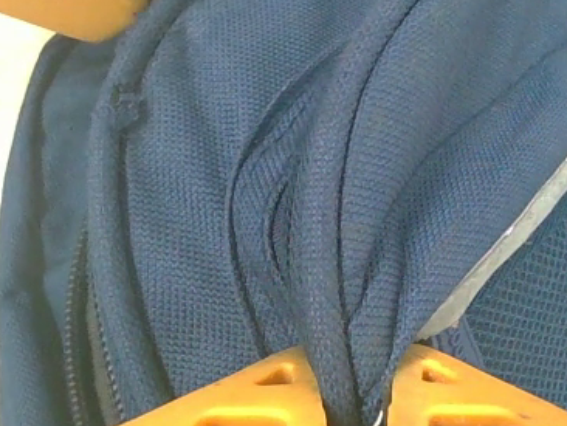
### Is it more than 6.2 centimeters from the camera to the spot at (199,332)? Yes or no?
Yes.

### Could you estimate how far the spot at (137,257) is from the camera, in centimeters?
I'd estimate 10.8 centimeters.

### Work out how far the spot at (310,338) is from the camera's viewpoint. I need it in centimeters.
It's about 8.6 centimeters away.

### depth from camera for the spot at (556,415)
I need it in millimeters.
69 millimeters or so.

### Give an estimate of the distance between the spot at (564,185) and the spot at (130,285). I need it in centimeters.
Roughly 9.6 centimeters.

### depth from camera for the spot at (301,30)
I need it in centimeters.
Close to 12.0 centimeters.

